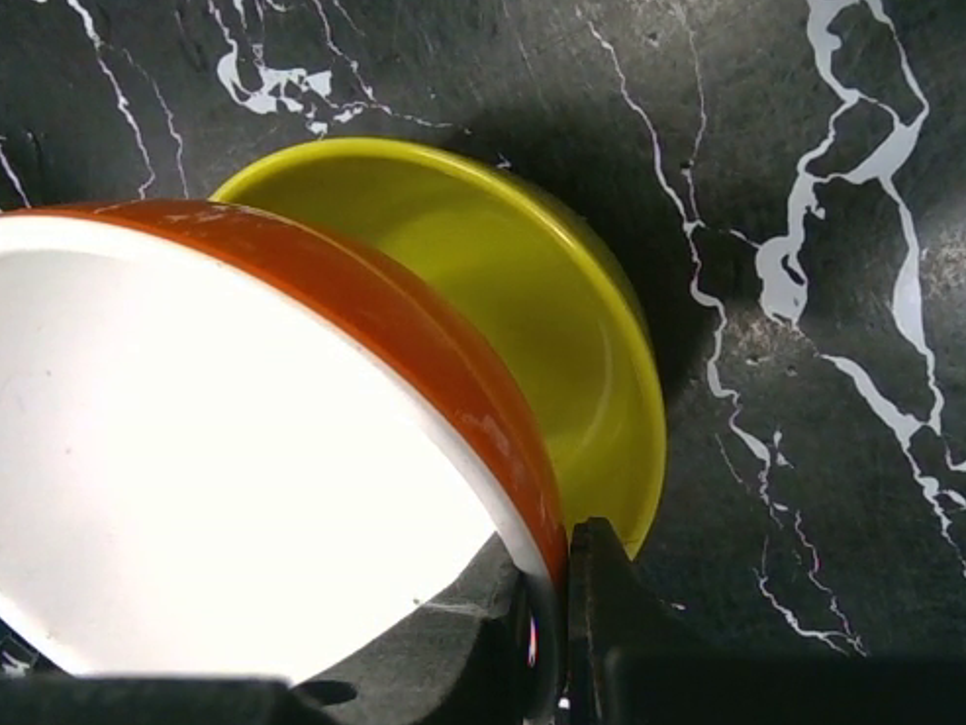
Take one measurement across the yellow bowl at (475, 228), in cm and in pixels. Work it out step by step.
Actual span: about 9.4 cm
Opposite edges: (324, 142), (665, 458)
Span in the image = sqrt((665 - 324)^2 + (458 - 142)^2) = 465 px
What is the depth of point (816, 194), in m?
0.184
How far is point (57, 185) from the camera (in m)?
0.236
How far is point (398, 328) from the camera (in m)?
0.108
